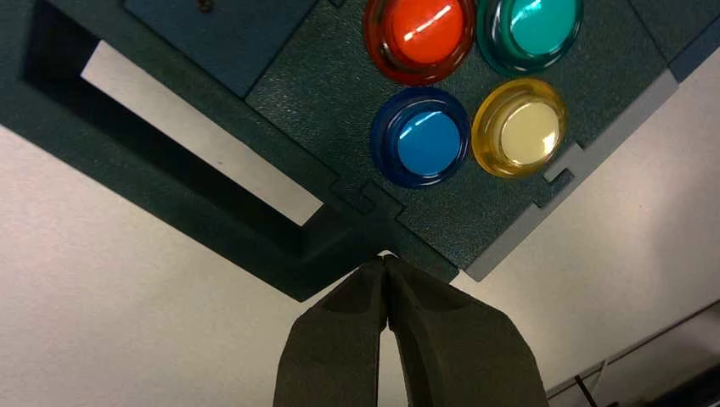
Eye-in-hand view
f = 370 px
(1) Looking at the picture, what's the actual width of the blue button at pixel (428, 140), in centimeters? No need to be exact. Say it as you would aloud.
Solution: two centimetres
